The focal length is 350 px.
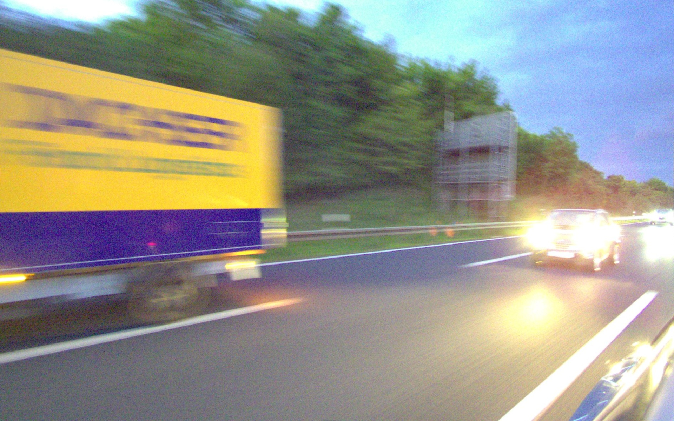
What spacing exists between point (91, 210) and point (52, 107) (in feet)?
3.58

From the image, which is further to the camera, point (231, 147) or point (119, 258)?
point (231, 147)

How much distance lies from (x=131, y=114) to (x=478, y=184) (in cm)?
2463

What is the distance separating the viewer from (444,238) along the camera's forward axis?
1633 centimetres

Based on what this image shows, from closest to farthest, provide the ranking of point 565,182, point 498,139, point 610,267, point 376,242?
point 610,267 → point 376,242 → point 498,139 → point 565,182

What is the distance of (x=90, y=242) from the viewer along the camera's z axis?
3.83 meters

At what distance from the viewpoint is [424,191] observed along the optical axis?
27.3 m

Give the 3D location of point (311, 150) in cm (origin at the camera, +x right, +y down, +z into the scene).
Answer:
(-117, -305, 1972)

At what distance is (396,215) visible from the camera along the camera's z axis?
2053 centimetres

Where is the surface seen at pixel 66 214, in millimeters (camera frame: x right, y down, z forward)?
(-2831, 85, 3710)

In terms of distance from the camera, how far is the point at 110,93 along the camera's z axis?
4.01 meters

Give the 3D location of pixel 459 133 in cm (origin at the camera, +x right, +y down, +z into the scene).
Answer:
(947, -522, 2602)

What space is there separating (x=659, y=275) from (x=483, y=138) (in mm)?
18216

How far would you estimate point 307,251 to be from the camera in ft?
37.4

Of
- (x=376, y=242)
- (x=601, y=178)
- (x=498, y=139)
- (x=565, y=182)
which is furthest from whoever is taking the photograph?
(x=601, y=178)

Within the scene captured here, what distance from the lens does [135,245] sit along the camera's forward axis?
4.14 m

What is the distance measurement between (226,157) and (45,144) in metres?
2.00

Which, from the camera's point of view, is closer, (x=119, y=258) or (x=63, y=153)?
(x=63, y=153)

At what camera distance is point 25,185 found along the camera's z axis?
350 cm

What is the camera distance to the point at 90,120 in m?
3.85

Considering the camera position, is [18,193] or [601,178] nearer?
[18,193]

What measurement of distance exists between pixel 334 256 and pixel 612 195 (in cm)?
6256

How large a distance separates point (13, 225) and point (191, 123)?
214 cm
